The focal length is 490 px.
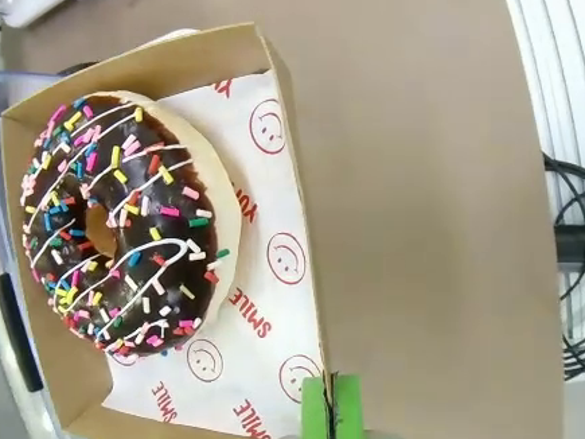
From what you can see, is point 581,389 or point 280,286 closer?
point 280,286

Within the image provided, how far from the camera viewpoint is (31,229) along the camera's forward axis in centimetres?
16.1

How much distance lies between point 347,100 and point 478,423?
320 mm

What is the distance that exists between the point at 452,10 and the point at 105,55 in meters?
0.364

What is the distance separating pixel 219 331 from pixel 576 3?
532mm

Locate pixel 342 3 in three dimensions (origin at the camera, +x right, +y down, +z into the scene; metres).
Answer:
(0.042, -0.193, 0.403)

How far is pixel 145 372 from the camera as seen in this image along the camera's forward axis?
0.649 ft

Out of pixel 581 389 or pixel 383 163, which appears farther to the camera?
pixel 581 389

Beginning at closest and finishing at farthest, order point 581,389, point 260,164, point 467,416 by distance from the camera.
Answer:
point 260,164 < point 467,416 < point 581,389

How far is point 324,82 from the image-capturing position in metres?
0.418

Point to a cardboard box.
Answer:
(279,131)

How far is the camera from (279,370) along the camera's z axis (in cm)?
17.0

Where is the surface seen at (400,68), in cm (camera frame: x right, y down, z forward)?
(9.0, -13.0, 39.4)

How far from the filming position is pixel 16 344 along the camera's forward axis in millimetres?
323

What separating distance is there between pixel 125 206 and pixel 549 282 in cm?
35.8

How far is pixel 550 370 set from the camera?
1.239 feet

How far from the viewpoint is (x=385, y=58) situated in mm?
398

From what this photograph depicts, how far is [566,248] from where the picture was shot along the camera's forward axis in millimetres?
459
